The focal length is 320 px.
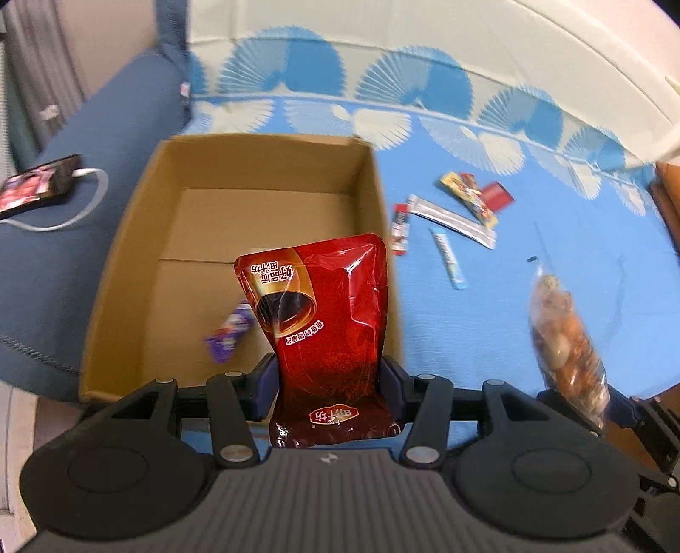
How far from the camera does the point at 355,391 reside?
148mm

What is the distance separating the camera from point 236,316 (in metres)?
0.315

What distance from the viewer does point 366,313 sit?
145mm

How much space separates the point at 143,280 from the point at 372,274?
0.299 metres

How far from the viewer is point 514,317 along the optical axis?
413 mm

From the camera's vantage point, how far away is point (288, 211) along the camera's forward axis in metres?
0.431

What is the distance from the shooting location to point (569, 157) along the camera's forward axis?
63.3cm

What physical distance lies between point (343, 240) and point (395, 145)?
1.646ft

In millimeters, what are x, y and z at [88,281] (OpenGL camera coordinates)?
(-282, 3, -286)

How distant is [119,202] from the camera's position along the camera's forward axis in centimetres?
33.9

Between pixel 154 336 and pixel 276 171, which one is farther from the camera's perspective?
pixel 276 171

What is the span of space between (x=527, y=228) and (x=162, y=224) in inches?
23.63

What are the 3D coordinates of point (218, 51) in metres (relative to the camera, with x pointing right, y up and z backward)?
(-0.225, 0.460, -0.470)

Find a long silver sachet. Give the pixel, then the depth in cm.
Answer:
[451, 221], 47.8 cm

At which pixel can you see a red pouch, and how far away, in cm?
(323, 306), 14.2 cm

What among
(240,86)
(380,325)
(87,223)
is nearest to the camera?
(380,325)

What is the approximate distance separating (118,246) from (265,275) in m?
0.229

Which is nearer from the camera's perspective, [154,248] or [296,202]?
[154,248]

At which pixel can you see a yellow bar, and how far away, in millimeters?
(468, 198), 489 millimeters

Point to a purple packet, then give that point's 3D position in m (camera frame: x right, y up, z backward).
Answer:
(232,332), at (-0.100, -0.048, -0.304)

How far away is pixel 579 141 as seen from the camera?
1.984 feet

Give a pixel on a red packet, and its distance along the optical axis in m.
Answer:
(497, 196), 0.518 m

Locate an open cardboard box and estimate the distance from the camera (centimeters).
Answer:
(272, 166), 40.7 centimeters
